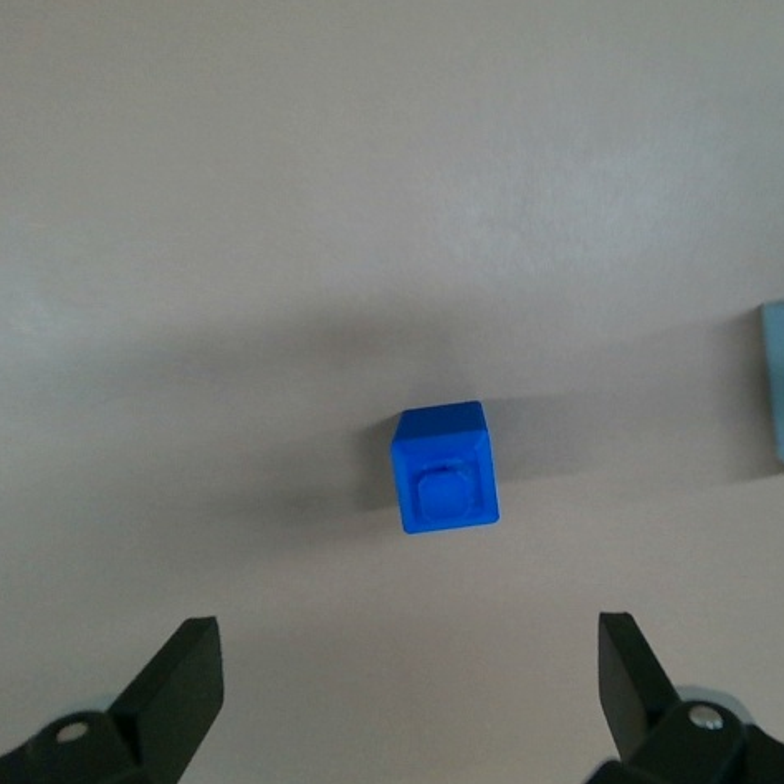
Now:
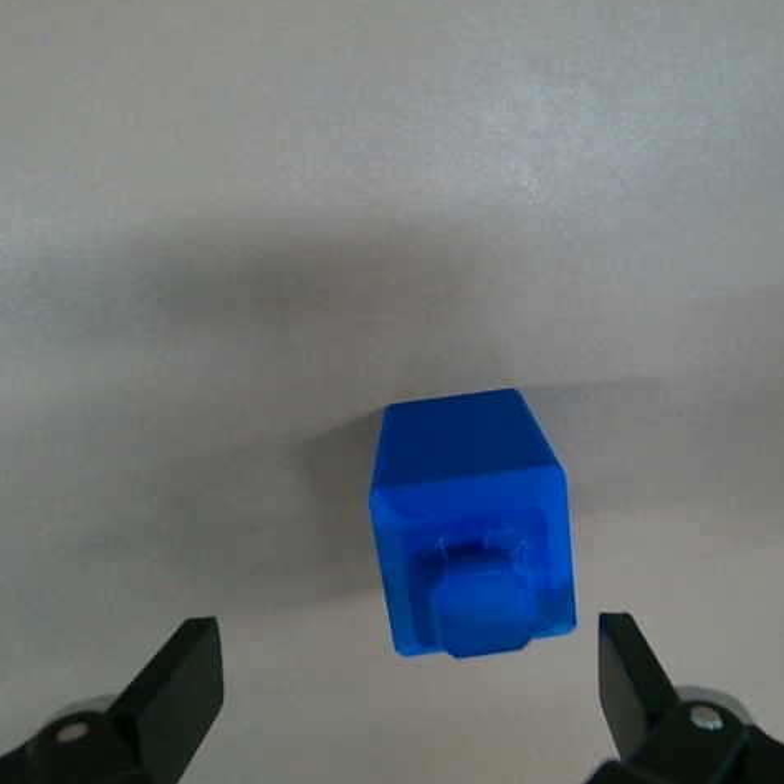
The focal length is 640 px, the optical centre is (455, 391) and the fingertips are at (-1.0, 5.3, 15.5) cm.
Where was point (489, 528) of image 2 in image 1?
[449, 459]
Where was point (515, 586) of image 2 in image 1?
[459, 484]
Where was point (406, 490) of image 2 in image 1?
[409, 442]
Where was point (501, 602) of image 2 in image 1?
[452, 494]
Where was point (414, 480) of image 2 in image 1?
[413, 437]
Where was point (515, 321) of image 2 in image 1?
[477, 361]
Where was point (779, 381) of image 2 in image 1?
[637, 397]
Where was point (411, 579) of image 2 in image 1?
[410, 487]
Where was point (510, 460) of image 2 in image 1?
[461, 427]
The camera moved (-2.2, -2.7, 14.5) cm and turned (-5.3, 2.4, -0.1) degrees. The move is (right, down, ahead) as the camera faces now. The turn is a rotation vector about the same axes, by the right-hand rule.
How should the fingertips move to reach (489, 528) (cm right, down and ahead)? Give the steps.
Match in image 1: (449, 459)
Lens distortion: small
Corrected for the turn = (449, 459) rotated by (5.3, -2.4, 0.1) degrees = (422, 400)
Parallax in y = 400 − 528 = -128 px
Pixels from centre = 400 − 391 = 9 px
Depth = (focal length × move down − pixels from centre × move ahead) ÷ parallax = (640 × (-2.7) − 9 × 14.5) ÷ (-128) = (-1728 − 130.5) ÷ (-128) = -1858.5 ÷ (-128) = 14.5 cm
Right of the camera = (x − centre x) × depth ÷ focal length = (489 − 455) × 14.5 ÷ 640 = 0.8 cm
Down from the camera = (y − centre y) × depth ÷ focal length = (528 − 391) × 14.5 ÷ 640 = 3.1 cm
Offset = (right, down, depth) − fingertips = (0.8, 3.1, 14.5) − (-1.0, 5.3, 15.5) = (1.8, -2.2, -1.0) cm
If I closed now, would that point be between the fingertips? no
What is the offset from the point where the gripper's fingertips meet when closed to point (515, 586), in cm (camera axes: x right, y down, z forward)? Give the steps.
Match in image 1: (459, 484)
Lens distortion: small
Corrected for the turn = (459, 484) rotated by (5.3, -2.4, 0.1) degrees = (432, 424)
Parallax in y = 424 − 586 = -162 px
Pixels from centre = 424 − 391 = 33 px
Depth = (focal length × move down − pixels from centre × move ahead) ÷ parallax = (640 × (-2.7) − 33 × 14.5) ÷ (-162) = (-1728 − 478.5) ÷ (-162) = -2206.5 ÷ (-162) = 13.6 cm
Right of the camera = (x − centre x) × depth ÷ focal length = (515 − 455) × 13.6 ÷ 640 = 1.3 cm
Down from the camera = (y − centre y) × depth ÷ focal length = (586 − 391) × 13.6 ÷ 640 = 4.1 cm
Offset = (right, down, depth) − fingertips = (1.3, 4.1, 13.6) − (-1.0, 5.3, 15.5) = (2.3, -1.2, -1.9) cm
If I closed now, would that point be between the fingertips? maybe
